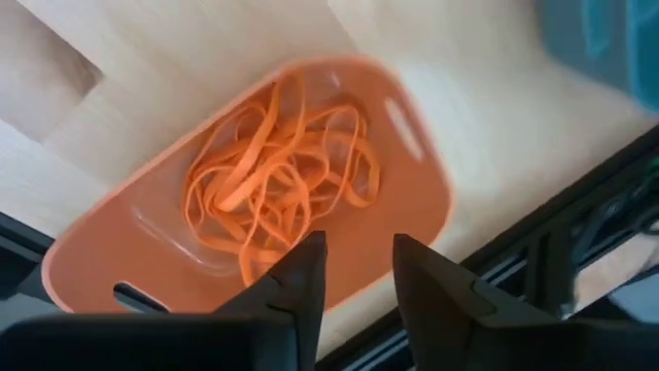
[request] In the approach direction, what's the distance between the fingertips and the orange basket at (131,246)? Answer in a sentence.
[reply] The axial distance from the jaws to the orange basket at (131,246) is 0.046 metres.
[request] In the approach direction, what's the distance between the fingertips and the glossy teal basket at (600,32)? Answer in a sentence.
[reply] The axial distance from the jaws to the glossy teal basket at (600,32) is 0.055 metres.
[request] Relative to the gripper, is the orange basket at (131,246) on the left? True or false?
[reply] true
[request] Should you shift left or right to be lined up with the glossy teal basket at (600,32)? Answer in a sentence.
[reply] From the hand's current position, the glossy teal basket at (600,32) is to the right.
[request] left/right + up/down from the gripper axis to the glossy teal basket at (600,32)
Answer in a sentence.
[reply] To line the gripper up with the glossy teal basket at (600,32) in its own frame, it should move 0.101 metres to the right and 0.068 metres up.
